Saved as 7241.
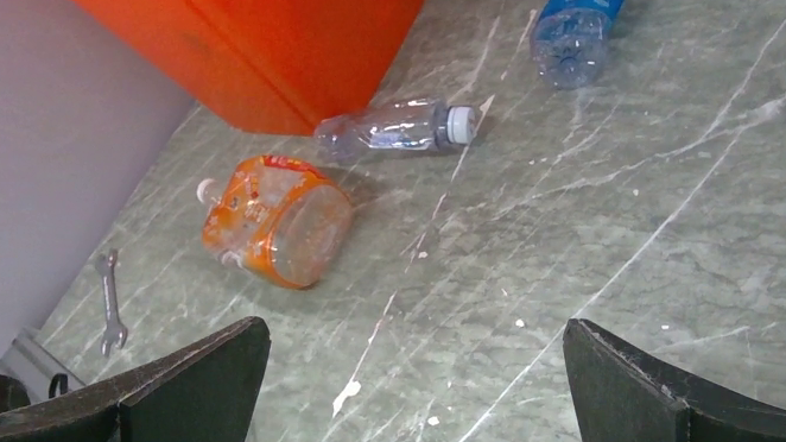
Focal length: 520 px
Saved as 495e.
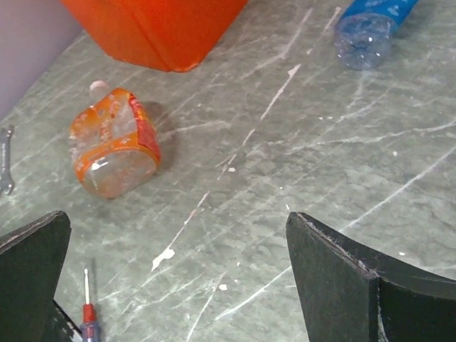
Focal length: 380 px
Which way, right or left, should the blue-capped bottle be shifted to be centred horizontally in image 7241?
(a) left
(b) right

(a)

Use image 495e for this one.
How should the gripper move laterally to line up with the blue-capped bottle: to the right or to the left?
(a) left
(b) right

(b)

